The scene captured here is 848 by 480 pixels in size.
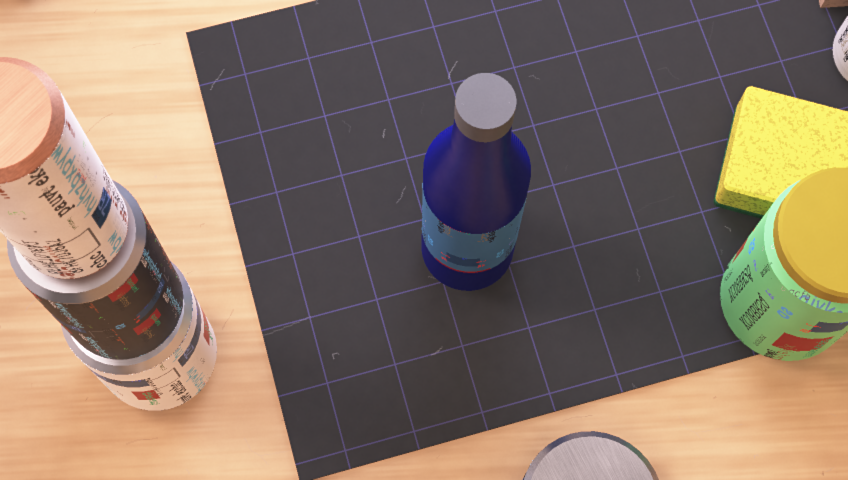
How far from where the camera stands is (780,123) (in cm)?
88.5

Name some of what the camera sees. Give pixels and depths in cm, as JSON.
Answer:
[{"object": "can", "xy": [53, 180], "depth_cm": 54.1}]

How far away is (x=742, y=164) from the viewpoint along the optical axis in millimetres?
876

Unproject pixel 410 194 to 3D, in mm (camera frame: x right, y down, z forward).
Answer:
(-9, -30, 904)

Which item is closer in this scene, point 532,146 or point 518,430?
point 518,430

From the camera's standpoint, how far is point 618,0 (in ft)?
3.118

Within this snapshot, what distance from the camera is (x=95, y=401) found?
33.92 inches

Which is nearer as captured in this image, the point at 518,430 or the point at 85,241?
the point at 85,241

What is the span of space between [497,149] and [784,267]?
0.180m

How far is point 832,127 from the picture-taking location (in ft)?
2.900

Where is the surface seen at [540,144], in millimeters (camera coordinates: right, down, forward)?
(78, -64, 916)

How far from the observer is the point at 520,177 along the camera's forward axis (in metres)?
0.746

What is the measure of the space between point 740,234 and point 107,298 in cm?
43.4

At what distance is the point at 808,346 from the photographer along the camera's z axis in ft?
2.722

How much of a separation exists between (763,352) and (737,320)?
0.093 ft

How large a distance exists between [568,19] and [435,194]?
0.815ft

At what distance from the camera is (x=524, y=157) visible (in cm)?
75.1
